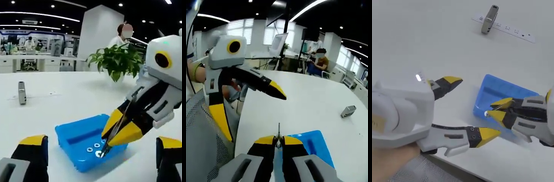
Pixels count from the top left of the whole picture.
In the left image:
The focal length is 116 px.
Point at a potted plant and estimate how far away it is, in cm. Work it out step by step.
Location: (114, 61)
Edge pixels: (97, 68), (141, 56)
Apparent span = √((141 − 97)² + (68 − 56)²) = 46 px
True span ≈ 32.7 cm
Distance from the camera = focal length × true span ÷ apparent span = 116 × 32.7 ÷ 46 = 82.5 cm
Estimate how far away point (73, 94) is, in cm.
60.0
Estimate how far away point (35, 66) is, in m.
4.231
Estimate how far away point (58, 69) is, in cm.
265.8
